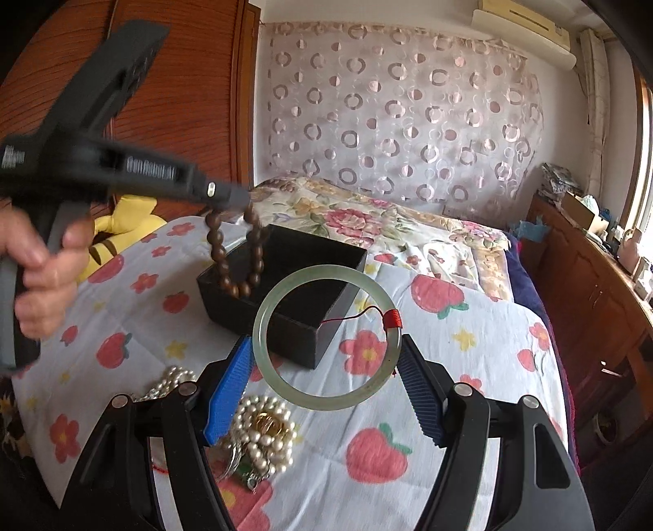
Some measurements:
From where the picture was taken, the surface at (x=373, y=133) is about 68in away.
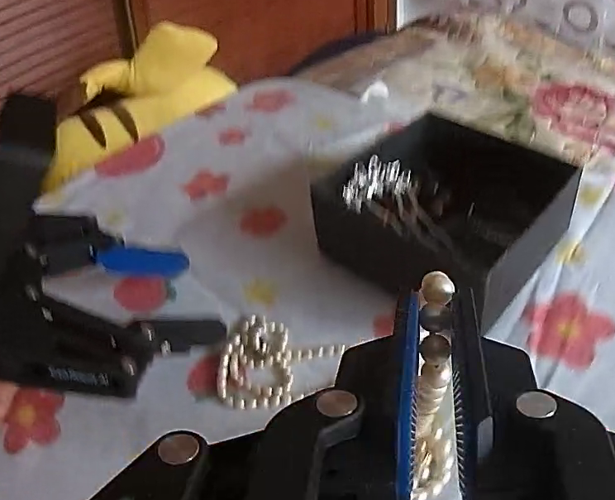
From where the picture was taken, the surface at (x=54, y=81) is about 34in away.
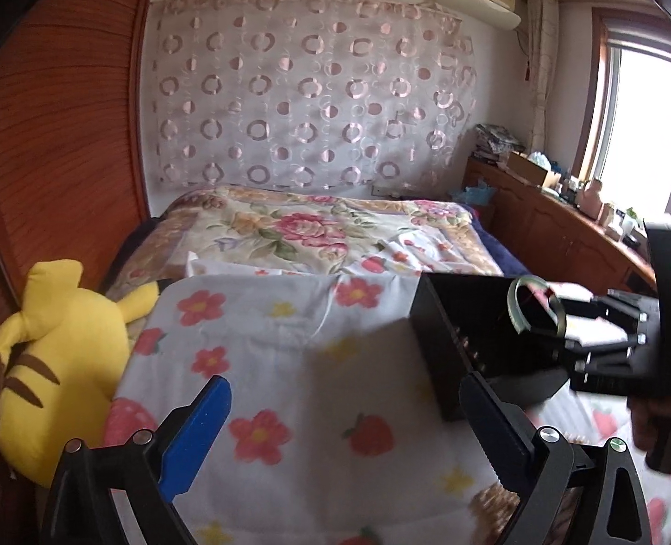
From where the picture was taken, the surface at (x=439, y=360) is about 8in away.
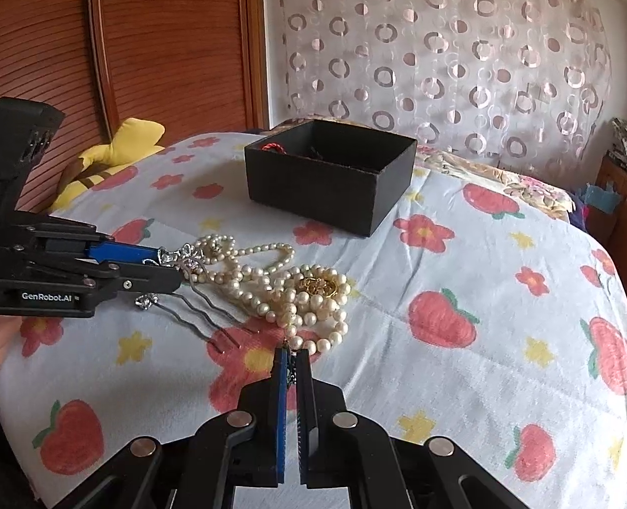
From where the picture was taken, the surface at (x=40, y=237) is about 6in away.
